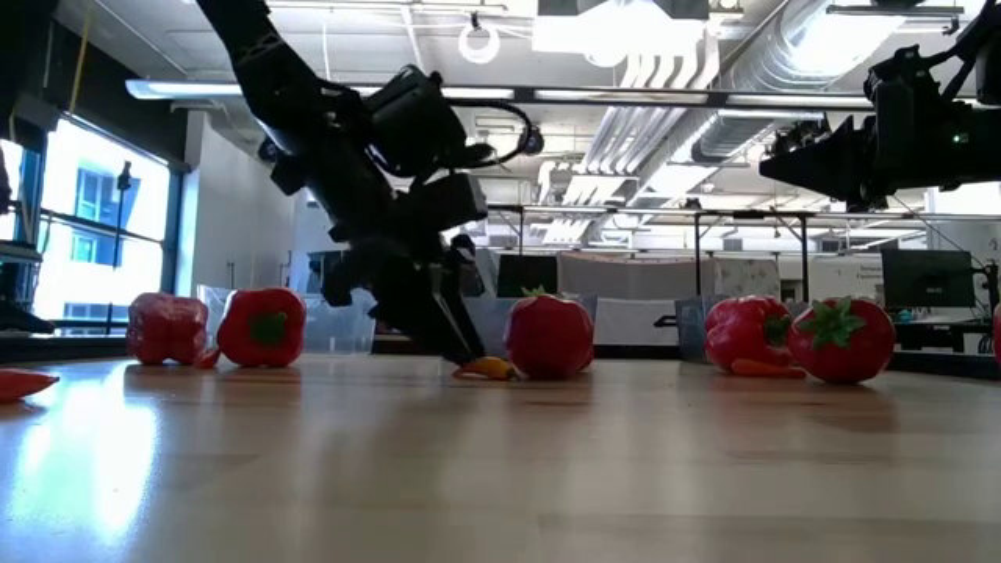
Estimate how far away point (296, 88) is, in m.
0.39
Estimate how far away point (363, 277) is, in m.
0.32
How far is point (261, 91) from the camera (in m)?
0.38
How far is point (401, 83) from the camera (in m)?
0.43
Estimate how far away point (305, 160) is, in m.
0.40
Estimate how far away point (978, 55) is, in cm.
40.7
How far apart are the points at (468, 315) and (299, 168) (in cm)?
17.9
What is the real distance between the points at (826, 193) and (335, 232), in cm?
43.5
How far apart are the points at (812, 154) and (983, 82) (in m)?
0.12
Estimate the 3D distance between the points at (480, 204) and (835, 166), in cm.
31.1
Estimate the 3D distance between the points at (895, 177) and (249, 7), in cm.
53.7
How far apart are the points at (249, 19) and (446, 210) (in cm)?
22.7
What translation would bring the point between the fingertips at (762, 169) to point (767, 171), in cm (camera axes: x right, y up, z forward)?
0.1, -0.3, -0.7
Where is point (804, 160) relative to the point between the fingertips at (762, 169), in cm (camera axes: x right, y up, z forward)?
2.3, 0.2, -2.9
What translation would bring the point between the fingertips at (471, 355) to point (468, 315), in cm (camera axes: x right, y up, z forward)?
-0.4, 3.0, 2.2
